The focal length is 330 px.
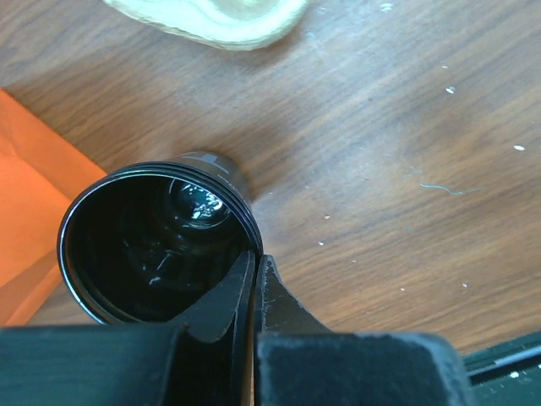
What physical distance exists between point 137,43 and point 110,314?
0.547 ft

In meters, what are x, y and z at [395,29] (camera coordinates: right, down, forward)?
(0.074, -0.109, 0.202)

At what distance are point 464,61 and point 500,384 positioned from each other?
0.280 m

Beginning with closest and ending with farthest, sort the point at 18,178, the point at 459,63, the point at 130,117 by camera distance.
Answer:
the point at 18,178 → the point at 459,63 → the point at 130,117

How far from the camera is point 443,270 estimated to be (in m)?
0.258

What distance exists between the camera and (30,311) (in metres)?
0.265

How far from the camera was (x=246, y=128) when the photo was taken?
0.227 meters

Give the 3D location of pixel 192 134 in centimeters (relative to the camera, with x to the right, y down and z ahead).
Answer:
(-5.8, -4.9, 23.0)

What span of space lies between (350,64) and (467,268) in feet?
0.588

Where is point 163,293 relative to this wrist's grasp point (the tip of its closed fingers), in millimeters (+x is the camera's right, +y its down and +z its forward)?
(-52, 22, 28)

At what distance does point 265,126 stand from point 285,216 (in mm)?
67

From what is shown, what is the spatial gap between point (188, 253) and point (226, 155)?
7.5 cm

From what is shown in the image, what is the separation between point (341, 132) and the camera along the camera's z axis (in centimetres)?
22.5

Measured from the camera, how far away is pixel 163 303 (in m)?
0.172

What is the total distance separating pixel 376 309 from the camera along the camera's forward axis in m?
0.273

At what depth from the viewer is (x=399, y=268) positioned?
259 mm

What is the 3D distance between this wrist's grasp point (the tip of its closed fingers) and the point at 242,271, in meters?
0.031

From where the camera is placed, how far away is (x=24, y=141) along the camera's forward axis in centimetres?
19.9

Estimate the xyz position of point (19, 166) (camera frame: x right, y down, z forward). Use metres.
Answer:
(-0.143, -0.022, 0.181)

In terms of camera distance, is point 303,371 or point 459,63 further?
point 459,63

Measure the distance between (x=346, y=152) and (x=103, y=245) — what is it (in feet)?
0.527

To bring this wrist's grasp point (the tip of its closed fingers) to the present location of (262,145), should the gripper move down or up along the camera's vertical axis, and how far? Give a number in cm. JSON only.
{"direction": "up", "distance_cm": 6.6}

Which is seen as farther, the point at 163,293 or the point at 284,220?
the point at 284,220

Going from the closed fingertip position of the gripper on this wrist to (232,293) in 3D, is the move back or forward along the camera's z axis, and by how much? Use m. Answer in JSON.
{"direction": "back", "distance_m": 0.052}

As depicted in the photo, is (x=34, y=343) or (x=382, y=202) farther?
(x=382, y=202)

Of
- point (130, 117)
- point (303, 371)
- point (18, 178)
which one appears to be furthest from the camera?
point (130, 117)

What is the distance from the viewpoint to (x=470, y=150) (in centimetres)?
22.5
